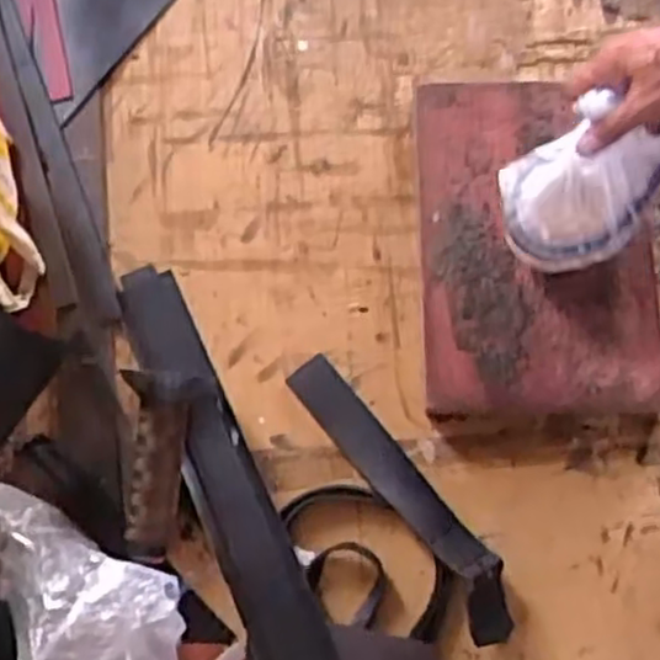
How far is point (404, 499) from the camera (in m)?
0.653
